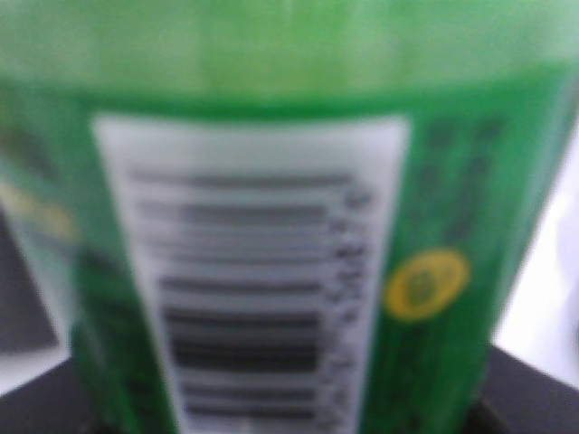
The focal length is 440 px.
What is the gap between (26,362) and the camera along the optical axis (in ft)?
0.47
